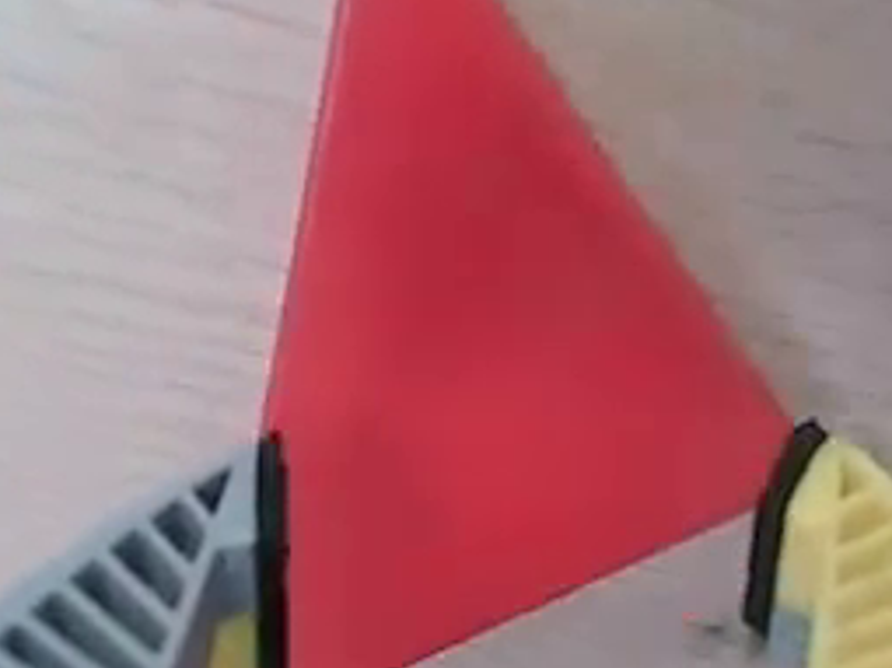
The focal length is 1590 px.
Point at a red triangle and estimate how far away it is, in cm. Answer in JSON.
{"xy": [473, 316], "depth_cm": 14.3}
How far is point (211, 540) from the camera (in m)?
0.112
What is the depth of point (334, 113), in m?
0.133
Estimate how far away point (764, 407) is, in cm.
14.7
